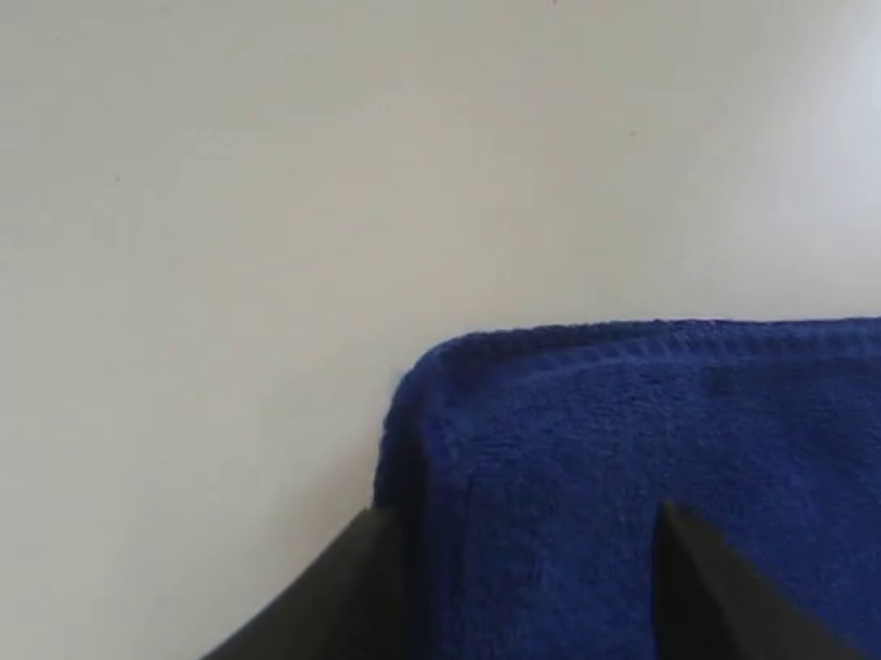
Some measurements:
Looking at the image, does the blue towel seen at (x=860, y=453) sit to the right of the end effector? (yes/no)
Yes.
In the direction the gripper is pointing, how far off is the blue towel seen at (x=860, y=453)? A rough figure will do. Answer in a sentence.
The approach-axis offset between the TCP and the blue towel seen at (x=860, y=453) is 0.05 m.
